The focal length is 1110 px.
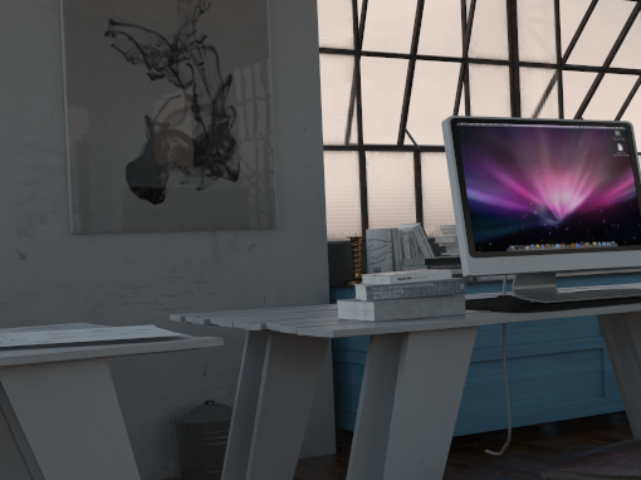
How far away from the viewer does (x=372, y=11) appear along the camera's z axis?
524cm

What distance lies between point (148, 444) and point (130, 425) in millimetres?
108

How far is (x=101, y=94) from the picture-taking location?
14.4 feet

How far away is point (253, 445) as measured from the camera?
331cm

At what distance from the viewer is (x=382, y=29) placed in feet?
17.4

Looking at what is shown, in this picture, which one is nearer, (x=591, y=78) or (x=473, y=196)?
(x=473, y=196)

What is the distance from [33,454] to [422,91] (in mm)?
3588

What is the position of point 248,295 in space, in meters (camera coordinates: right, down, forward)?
(-0.29, 0.23, 4.64)

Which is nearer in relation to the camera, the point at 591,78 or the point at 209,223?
the point at 209,223

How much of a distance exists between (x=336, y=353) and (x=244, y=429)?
1.54 m

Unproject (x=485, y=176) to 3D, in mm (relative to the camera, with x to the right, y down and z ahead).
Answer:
(487, -187, 3257)

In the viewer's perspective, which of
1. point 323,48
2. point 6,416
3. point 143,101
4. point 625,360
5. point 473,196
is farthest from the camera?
point 323,48

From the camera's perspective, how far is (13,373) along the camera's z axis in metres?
2.27

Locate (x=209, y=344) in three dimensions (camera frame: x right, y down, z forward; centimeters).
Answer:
(-23, 22, 238)

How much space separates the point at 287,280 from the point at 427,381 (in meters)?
2.08

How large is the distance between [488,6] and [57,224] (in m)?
2.53

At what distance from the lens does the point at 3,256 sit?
13.8 ft

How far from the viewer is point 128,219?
4.41 m

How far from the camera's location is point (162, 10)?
177 inches

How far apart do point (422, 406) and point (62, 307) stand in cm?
203

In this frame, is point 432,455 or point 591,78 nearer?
point 432,455

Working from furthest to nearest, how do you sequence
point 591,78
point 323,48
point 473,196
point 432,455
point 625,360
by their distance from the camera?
point 591,78 → point 323,48 → point 625,360 → point 473,196 → point 432,455

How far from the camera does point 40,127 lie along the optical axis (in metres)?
4.29
